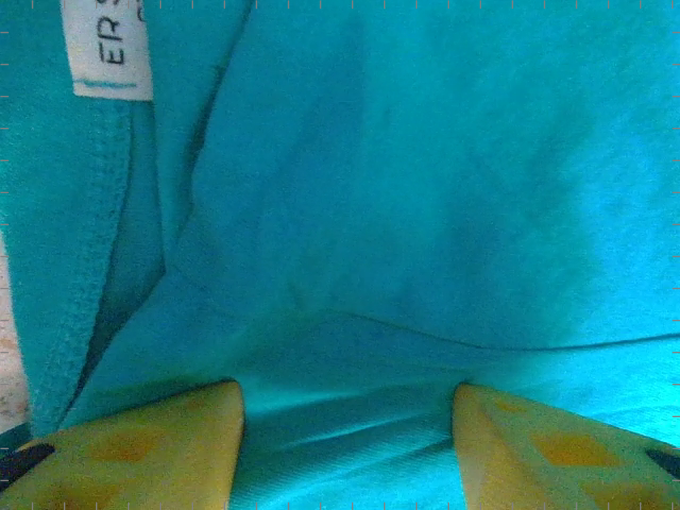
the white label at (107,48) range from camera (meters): 0.065
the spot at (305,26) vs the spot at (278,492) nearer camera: spot at (305,26)
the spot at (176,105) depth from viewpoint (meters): 0.066
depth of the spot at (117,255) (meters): 0.074
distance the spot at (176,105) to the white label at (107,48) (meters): 0.014
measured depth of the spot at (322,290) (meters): 0.077
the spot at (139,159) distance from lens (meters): 0.070
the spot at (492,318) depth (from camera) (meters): 0.082
